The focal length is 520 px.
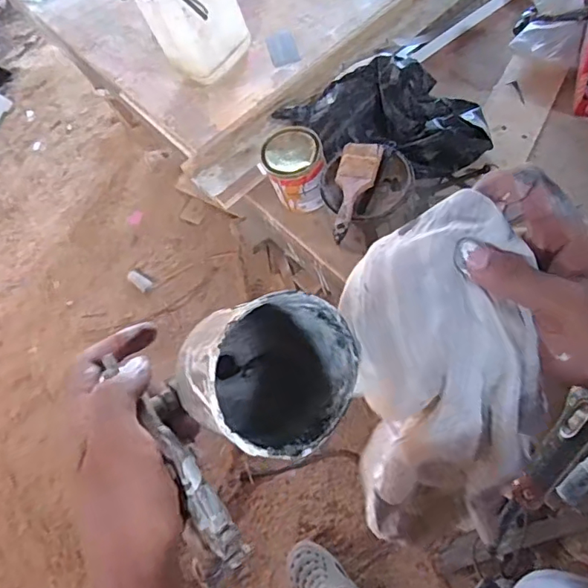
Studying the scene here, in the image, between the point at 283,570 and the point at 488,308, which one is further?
the point at 283,570

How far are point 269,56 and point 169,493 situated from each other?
107.1 cm

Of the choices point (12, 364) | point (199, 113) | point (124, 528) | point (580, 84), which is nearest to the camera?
point (124, 528)

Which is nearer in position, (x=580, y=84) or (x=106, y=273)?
(x=580, y=84)

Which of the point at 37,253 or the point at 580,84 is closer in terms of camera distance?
the point at 580,84

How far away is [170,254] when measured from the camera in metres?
1.946

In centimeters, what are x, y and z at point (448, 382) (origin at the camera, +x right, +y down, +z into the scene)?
(9.0, 4.8, 29.1)

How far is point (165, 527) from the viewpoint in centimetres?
32.2

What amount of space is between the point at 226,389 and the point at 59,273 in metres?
1.829

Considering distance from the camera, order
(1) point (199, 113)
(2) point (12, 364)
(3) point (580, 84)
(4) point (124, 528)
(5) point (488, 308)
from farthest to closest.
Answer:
(2) point (12, 364) > (1) point (199, 113) > (3) point (580, 84) > (4) point (124, 528) > (5) point (488, 308)

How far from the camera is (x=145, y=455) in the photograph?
320mm

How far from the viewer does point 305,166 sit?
2.830ft

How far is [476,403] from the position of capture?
0.319 meters

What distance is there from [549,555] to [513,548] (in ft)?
0.332

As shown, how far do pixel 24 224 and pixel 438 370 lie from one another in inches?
86.75

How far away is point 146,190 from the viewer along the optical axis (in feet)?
6.793

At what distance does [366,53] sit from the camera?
1054 mm

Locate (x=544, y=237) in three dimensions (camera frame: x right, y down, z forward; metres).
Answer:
(0.148, -0.034, 0.282)

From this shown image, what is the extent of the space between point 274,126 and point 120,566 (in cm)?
86.8

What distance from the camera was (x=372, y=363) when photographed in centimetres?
30.9

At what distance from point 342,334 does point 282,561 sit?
4.341 ft

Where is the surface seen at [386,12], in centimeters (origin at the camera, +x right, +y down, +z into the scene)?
(21.2, -64.1, 108.0)

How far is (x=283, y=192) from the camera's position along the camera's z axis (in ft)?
2.956
